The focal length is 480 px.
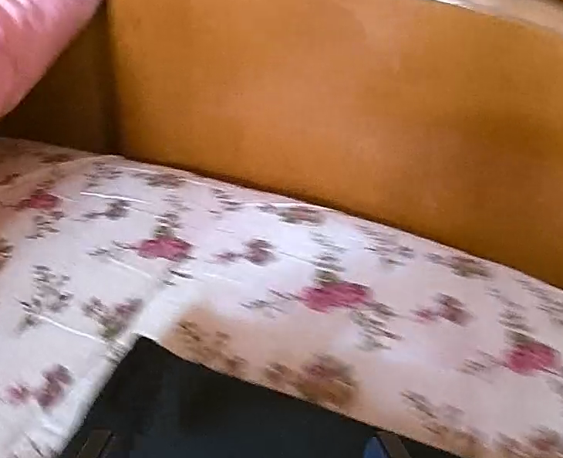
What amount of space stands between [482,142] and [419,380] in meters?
0.148

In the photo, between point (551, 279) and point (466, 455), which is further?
point (551, 279)

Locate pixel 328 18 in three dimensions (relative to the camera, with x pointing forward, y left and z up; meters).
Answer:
(0.255, -0.028, 0.123)

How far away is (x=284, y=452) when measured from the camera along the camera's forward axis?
5.71 inches

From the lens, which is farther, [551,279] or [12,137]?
[12,137]

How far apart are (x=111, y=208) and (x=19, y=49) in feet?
0.387

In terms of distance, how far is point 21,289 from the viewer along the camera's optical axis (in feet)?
0.680

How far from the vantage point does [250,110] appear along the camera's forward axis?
0.999 feet

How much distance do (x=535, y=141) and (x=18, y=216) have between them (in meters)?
0.307

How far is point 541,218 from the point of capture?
0.855 feet

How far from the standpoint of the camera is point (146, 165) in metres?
0.327

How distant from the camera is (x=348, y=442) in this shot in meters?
0.149

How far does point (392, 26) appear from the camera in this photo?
0.801ft

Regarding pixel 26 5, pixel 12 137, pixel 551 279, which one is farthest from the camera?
pixel 12 137

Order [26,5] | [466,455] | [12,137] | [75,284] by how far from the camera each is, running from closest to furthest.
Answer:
1. [466,455]
2. [75,284]
3. [26,5]
4. [12,137]

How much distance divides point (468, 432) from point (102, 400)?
0.470 ft

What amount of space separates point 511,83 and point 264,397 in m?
0.209

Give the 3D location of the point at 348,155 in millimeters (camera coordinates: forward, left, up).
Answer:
(295, -42, 47)

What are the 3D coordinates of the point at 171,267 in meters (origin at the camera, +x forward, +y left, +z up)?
(0.229, 0.054, -0.019)

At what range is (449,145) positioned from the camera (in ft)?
0.872

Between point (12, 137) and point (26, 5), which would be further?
point (12, 137)

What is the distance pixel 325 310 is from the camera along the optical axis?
213 millimetres

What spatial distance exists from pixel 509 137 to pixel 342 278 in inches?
5.12
